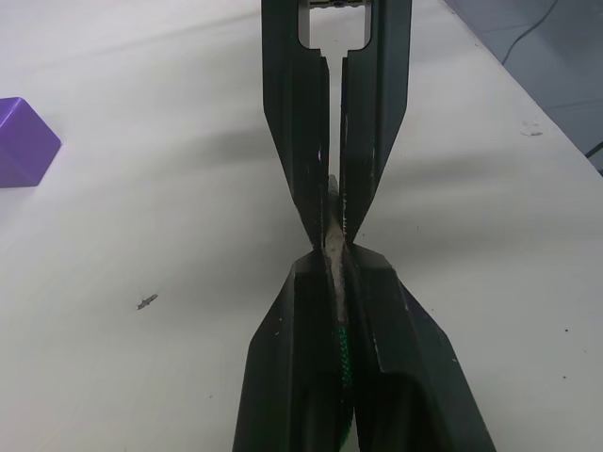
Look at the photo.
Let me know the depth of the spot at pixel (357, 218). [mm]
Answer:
94 mm.
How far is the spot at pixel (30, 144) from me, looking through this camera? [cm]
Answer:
17.0 cm.
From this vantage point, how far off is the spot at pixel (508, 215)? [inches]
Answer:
5.0 in.
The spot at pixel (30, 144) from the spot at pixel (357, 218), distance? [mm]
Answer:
163 mm.
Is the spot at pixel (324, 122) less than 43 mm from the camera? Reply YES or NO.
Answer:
NO.
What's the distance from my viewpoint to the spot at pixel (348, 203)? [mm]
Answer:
91 mm.
